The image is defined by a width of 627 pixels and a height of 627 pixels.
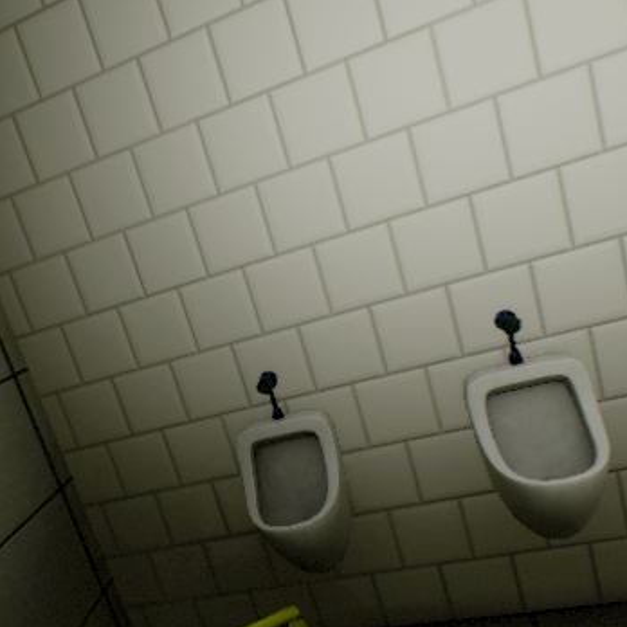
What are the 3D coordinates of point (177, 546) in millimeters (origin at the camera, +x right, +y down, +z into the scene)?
(-562, 964, 2230)

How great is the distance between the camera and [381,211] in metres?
1.94

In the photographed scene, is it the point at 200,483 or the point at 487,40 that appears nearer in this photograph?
the point at 487,40

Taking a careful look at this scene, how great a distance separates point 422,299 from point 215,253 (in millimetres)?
714

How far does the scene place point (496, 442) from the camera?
199 centimetres

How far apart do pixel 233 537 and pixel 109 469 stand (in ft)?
1.88

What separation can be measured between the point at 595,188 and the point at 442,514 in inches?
45.8

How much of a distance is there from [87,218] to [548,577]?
2.09 metres

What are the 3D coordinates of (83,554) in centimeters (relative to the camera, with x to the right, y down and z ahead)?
(-93, 98, 214)

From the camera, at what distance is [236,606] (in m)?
2.25

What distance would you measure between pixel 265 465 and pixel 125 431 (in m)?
0.57

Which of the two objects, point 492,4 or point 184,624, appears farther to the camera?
point 184,624

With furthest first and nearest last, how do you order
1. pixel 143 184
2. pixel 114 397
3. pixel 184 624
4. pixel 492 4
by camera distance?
pixel 184 624
pixel 114 397
pixel 143 184
pixel 492 4

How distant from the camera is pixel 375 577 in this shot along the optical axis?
2.18m

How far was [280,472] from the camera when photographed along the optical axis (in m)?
2.09

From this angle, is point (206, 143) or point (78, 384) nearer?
point (206, 143)

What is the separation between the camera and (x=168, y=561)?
2.25 meters

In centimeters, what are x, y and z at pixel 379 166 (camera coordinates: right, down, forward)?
(19, -45, 192)

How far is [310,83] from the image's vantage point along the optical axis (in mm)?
1890

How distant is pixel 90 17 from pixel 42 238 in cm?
75

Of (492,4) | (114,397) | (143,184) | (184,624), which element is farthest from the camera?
(184,624)

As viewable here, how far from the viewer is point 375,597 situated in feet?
7.19

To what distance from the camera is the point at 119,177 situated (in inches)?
78.2
